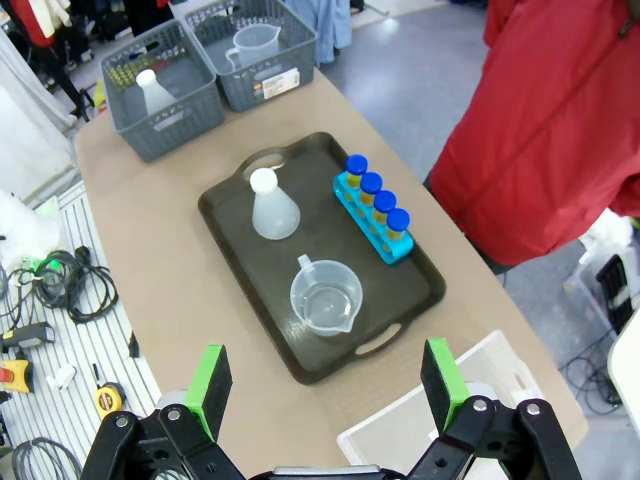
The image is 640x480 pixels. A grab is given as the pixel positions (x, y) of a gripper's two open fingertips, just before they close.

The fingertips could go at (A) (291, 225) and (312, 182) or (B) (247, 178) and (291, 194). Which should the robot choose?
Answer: B

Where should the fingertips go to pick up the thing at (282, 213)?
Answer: [[251, 203], [287, 190]]

